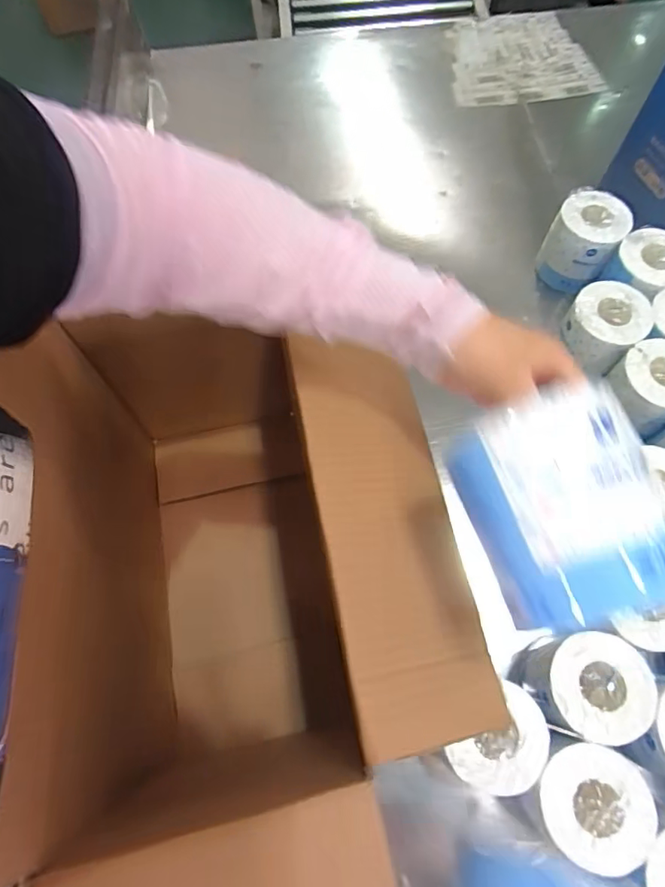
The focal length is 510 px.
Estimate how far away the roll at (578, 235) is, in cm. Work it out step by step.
Edges: (613, 195), (545, 284)
Physical size ≈ 17.1 cm
Size in pixels = √((613 − 545)² + (284 − 195)²) = 112 px
Distance = focal length × physical size / size in pixels = 510 × 17.1 / 112 = 77.9 cm
